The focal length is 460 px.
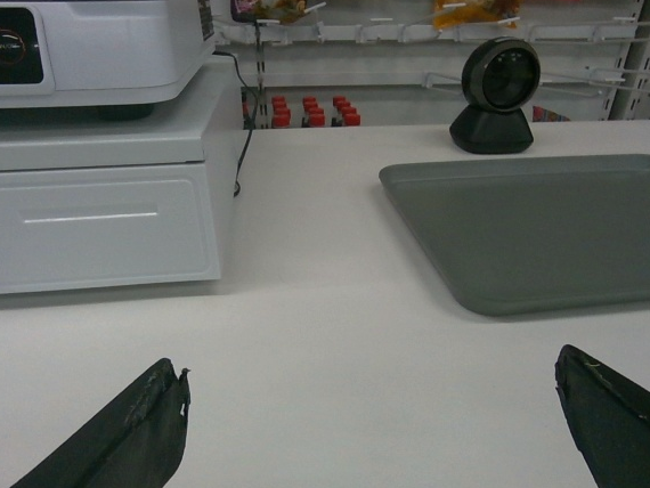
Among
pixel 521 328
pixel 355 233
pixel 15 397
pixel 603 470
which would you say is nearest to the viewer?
pixel 603 470

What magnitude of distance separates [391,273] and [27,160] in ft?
0.810

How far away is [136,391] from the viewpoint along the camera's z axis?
0.082 m

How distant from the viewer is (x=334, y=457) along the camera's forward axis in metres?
0.206

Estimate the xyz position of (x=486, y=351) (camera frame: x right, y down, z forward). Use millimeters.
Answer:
(96, 64, 270)

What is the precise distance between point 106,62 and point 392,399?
0.776 feet

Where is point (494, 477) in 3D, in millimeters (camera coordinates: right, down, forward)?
(75, 103, 197)

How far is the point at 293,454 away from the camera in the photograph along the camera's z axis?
208mm

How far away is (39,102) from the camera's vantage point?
25.2 centimetres

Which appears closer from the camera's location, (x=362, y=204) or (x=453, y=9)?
(x=362, y=204)

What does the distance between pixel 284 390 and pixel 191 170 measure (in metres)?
0.139

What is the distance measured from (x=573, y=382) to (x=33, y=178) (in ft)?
0.934

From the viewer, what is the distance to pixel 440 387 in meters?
0.245

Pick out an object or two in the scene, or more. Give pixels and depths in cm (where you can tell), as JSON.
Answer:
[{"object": "scale-like machine", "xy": [76, 34], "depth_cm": 24.3}, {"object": "black cable", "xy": [253, 106]}]

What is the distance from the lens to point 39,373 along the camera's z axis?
0.835 ft

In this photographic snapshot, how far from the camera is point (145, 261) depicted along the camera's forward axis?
0.297m

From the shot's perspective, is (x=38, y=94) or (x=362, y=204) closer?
(x=38, y=94)

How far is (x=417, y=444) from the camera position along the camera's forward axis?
0.213 meters
